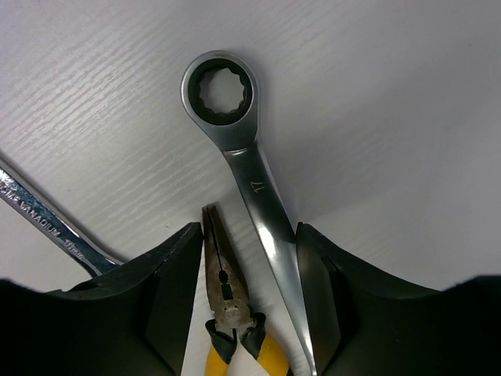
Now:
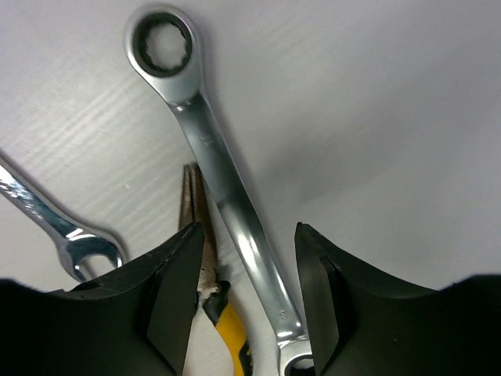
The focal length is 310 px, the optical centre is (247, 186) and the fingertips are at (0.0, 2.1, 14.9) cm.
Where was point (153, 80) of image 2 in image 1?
[207, 127]
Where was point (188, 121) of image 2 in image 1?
[241, 168]
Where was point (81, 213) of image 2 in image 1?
[122, 251]
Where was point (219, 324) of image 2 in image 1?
[260, 357]
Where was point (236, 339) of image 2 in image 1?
[279, 369]
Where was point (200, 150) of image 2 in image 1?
[251, 197]
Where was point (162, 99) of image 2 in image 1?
[215, 146]
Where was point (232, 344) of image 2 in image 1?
[276, 374]
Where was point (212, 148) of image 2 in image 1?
[263, 194]
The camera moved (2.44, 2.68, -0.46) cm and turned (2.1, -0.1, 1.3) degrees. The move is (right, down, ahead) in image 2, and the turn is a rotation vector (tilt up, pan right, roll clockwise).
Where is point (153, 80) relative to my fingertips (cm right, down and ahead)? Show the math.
In image 1: (207, 127)
Lens distortion: small
Corrected for the turn = (207, 127) rotated by (-2.1, 0.1, -1.3) degrees = (207, 140)
Shift in y = 140 - 80 = 60 px
Pixels from centre = 140 - 186 = -46 px
Depth = (focal length * move down - pixels from centre * move ahead) / shift = (310 * 2.68 - (-46) * (-0.46)) / 60 = (830.8 - 21.16) / 60 = 809.64 / 60 = 13.5 cm
Right of the camera = (x - centre x) * depth / focal length = (153 - 247) * 13.5 / 310 = -4.1 cm
Down from the camera = (y - centre y) * depth / focal length = (80 - 186) * 13.5 / 310 = -4.6 cm
Offset = (right, down, depth) - fingertips = (-4.1, -4.6, 13.5) - (0.0, 2.1, 14.9) = (-4.1, -6.7, -1.4) cm
Between the fingers? no
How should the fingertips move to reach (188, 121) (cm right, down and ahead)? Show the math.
In image 1: (241, 168)
Lens distortion: small
Corrected for the turn = (241, 168) rotated by (-2.1, 0.1, -1.3) degrees = (241, 180)
Shift in y = 180 - 121 = 59 px
Pixels from centre = 180 - 186 = -6 px
Depth = (focal length * move down - pixels from centre * move ahead) / shift = (310 * 2.68 - (-6) * (-0.46)) / 59 = (830.8 - 2.76) / 59 = 828.04 / 59 = 14.0 cm
Right of the camera = (x - centre x) * depth / focal length = (188 - 247) * 14.0 / 310 = -2.7 cm
Down from the camera = (y - centre y) * depth / focal length = (121 - 186) * 14.0 / 310 = -2.9 cm
Offset = (right, down, depth) - fingertips = (-2.7, -2.9, 14.0) - (0.0, 2.1, 14.9) = (-2.7, -5.0, -0.9) cm
Between the fingers? no
